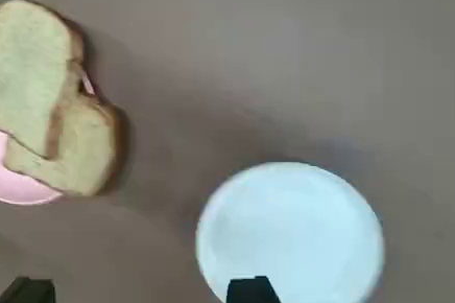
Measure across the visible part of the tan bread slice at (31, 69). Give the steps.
True span ≈ 13.8 cm
Opposite edges: (15, 138), (46, 8)
Apparent span = √((46 − 15)² + (138 − 8)²) = 134 px
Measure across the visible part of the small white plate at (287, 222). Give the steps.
True span ≈ 18.7 cm
Opposite edges: (205, 209), (379, 275)
Apparent span = √((379 − 205)² + (275 − 209)²) = 186 px
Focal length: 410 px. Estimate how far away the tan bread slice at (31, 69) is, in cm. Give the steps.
Depth = focal length × true span ÷ apparent span = 410 × 13.8 ÷ 134 = 42.2 cm
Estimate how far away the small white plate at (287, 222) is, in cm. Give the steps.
Depth = focal length × true span ÷ apparent span = 410 × 18.7 ÷ 186 = 41.2 cm
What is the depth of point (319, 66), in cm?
39.7
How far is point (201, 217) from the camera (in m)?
0.429
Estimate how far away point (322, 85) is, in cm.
40.0
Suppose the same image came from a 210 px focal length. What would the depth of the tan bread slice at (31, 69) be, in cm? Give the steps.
Depth = focal length × true span ÷ apparent span = 210 × 13.8 ÷ 134 = 21.6 cm
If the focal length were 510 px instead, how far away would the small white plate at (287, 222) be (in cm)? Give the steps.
Depth = focal length × true span ÷ apparent span = 510 × 18.7 ÷ 186 = 51.3 cm
